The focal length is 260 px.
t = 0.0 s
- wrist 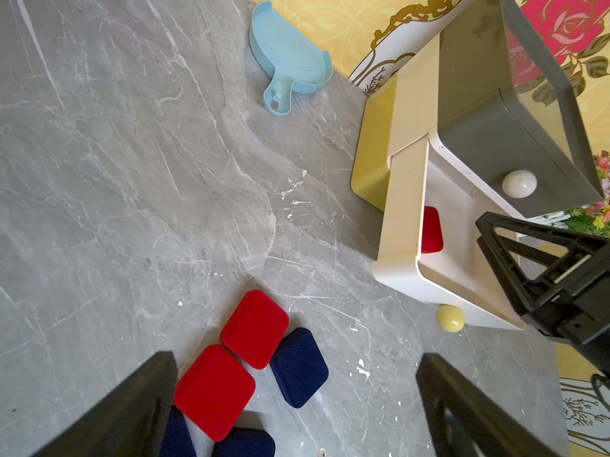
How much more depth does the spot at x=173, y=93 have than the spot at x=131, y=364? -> From the camera, the spot at x=173, y=93 is more distant than the spot at x=131, y=364 by 72 mm.
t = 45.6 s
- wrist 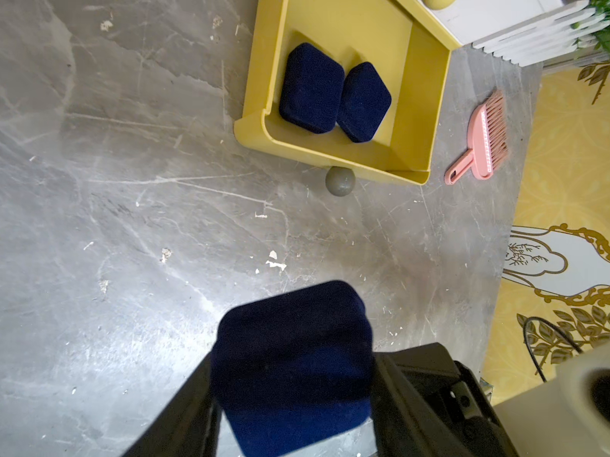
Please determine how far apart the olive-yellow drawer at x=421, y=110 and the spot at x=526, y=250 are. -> The 3D distance between the olive-yellow drawer at x=421, y=110 and the spot at x=526, y=250 comes to 548 mm.
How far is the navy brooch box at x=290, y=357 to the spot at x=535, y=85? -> The distance from the navy brooch box at x=290, y=357 to the spot at x=535, y=85 is 771 mm.
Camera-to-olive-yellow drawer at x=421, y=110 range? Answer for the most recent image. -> The distance from the camera to the olive-yellow drawer at x=421, y=110 comes out to 289 mm.
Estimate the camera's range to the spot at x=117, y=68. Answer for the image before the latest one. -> The camera sees the spot at x=117, y=68 at a depth of 261 mm.
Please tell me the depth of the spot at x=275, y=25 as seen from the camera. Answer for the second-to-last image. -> The spot at x=275, y=25 is at a depth of 397 mm.
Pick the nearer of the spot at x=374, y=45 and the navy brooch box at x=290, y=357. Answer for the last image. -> Of the spot at x=374, y=45 and the navy brooch box at x=290, y=357, the one in front from the camera's view is the navy brooch box at x=290, y=357.
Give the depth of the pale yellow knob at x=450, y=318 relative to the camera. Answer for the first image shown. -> In camera coordinates, the pale yellow knob at x=450, y=318 has a depth of 284 mm.
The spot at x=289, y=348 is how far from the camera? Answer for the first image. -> The spot at x=289, y=348 appears at a camera distance of 270 mm.
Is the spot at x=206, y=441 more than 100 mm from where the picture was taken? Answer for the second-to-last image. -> Yes
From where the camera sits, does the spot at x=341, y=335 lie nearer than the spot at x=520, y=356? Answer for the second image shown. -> Yes
